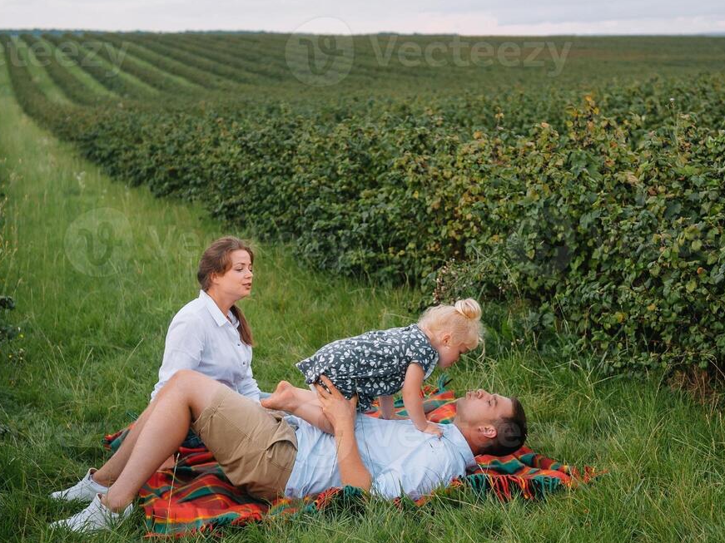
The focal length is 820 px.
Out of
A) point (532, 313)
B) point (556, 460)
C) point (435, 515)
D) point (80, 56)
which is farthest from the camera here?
point (80, 56)

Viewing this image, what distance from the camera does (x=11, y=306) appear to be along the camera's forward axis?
212 inches

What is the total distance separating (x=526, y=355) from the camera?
18.0 feet

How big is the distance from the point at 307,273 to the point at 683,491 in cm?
504

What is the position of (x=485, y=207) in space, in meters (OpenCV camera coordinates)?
(0.94, -0.49, 6.24)

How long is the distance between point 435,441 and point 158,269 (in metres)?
5.30

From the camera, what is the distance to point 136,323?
22.9ft

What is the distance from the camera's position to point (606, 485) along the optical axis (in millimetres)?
3781

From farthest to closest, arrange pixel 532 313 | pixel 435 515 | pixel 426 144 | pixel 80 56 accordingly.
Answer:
pixel 80 56 > pixel 426 144 > pixel 532 313 > pixel 435 515

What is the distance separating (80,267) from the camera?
8747 millimetres

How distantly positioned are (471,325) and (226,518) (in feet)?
5.04

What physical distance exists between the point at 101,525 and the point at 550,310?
319 cm

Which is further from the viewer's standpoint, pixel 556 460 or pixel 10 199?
pixel 10 199

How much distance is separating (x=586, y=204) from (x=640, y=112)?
518 centimetres

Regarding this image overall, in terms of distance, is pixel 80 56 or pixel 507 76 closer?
pixel 507 76

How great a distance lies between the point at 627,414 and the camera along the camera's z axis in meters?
4.66

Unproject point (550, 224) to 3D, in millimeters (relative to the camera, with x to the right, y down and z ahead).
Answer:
(1239, -307, 5378)

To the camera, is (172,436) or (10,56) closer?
(172,436)

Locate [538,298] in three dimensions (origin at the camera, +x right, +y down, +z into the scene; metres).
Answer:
(1.30, 0.20, 6.02)

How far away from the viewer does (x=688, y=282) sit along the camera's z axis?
438 centimetres

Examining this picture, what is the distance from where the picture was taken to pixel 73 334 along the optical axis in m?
6.73

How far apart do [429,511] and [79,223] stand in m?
8.66

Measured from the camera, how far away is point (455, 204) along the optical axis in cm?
671
